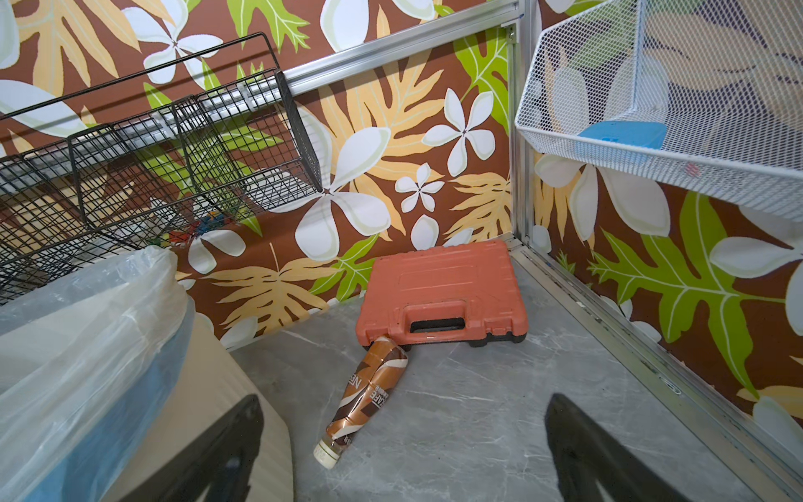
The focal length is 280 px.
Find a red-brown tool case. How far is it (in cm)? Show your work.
Pixel: (441, 293)
Edges: (362, 306), (518, 290)
Size in the image = √((518 − 362)² + (306 − 290)²) = 157 px
Real size ≈ 25.7 cm
Depth = focal length × real size / size in the image = 280 × 25.7 / 157 = 45.8 cm
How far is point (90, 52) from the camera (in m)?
0.343
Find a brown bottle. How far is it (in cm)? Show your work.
Pixel: (372, 382)
Edges: (344, 394), (373, 413)
Size in the image = √((373 − 344)² + (413 − 394)²) = 35 px
Real size ≈ 4.7 cm
Depth = focal length × real size / size in the image = 280 × 4.7 / 35 = 37.6 cm
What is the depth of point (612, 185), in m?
0.401
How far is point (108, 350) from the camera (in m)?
0.165
